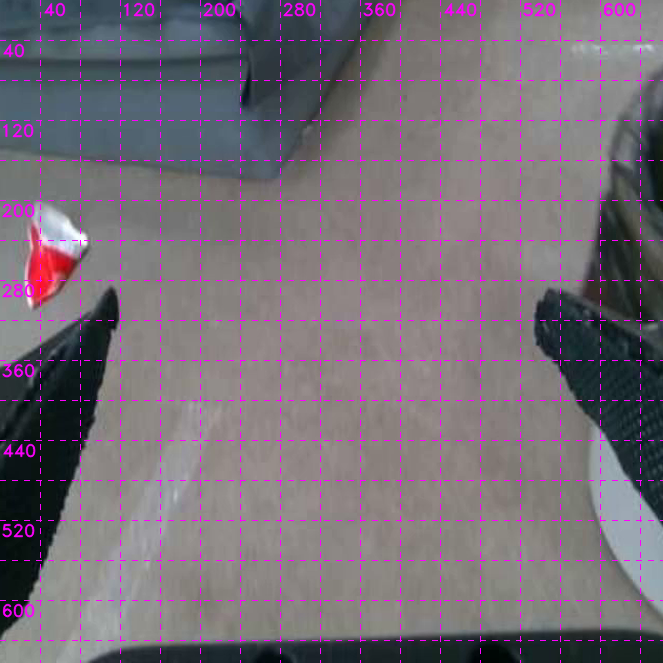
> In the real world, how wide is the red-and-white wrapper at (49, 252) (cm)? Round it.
9
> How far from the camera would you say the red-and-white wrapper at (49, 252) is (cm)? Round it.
83
